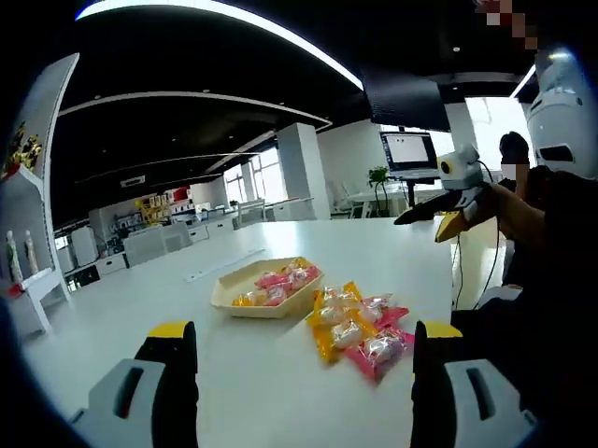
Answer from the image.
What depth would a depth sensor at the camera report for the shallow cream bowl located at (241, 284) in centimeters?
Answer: Estimated at 39.6 cm.
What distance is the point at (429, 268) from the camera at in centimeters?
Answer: Depth: 31.5 cm.
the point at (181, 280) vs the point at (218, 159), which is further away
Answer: The point at (218, 159) is the farther one.
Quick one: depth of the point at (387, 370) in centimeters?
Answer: It's about 14.3 cm away.
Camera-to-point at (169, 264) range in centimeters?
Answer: Roughly 67.8 cm from the viewpoint.
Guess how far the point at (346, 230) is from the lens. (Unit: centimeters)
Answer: Approximately 73.8 cm.
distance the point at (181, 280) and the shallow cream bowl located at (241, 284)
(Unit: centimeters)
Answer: About 24.7 cm apart.
